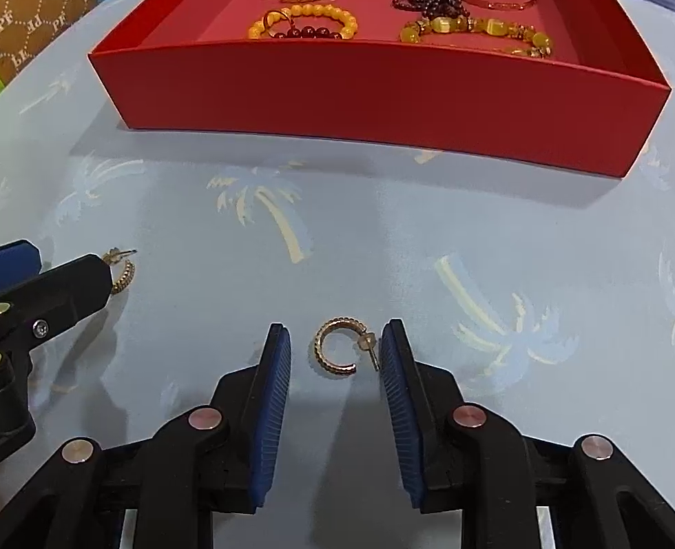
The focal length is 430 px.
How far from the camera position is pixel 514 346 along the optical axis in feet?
0.406

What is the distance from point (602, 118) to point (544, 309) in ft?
0.239

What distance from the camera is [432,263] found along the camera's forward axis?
14.0 cm

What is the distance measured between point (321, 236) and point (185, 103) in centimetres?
8.8

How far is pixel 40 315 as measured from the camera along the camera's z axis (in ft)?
0.307

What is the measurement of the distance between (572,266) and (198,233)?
137 millimetres

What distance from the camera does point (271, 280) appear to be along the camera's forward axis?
0.470 ft

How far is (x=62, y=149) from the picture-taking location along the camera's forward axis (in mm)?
192

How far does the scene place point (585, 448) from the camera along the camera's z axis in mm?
66

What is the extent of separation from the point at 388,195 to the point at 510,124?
5.4cm

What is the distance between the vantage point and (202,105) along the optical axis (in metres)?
0.166

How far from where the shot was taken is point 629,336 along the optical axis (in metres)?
0.119

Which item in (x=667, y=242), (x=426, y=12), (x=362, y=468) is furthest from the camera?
(x=426, y=12)

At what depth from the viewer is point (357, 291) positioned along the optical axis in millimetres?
138

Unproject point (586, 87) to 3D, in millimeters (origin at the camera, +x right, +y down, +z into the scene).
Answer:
(85, -61, 117)

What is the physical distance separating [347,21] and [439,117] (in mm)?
113

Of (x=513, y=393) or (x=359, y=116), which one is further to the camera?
(x=359, y=116)

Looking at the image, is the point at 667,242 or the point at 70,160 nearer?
the point at 667,242

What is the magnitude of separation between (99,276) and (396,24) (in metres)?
0.205

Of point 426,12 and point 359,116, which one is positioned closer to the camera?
point 359,116

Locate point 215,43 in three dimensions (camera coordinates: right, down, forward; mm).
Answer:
(-45, -83, 135)

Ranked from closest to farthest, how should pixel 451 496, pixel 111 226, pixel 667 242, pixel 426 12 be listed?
pixel 451 496 → pixel 667 242 → pixel 111 226 → pixel 426 12

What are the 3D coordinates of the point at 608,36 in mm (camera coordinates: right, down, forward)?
(133, -112, 152)
